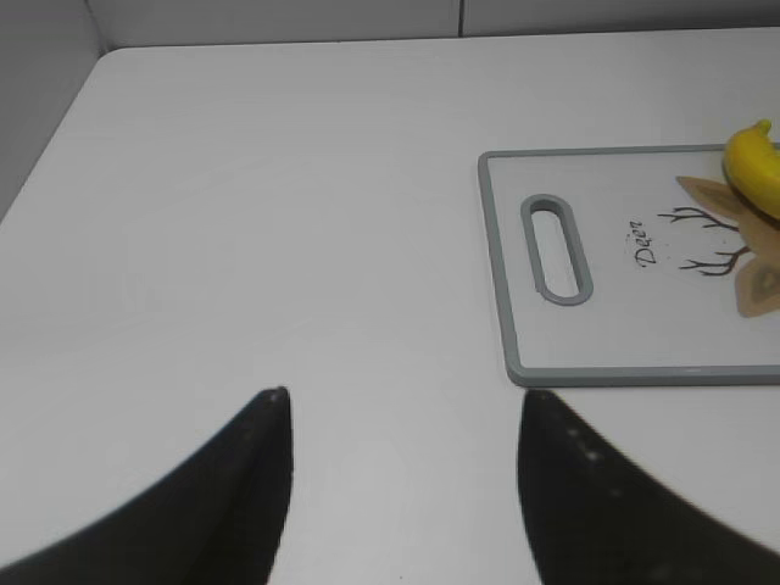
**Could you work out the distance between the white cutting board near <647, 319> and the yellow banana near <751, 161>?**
166 millimeters

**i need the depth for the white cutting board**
406 millimeters

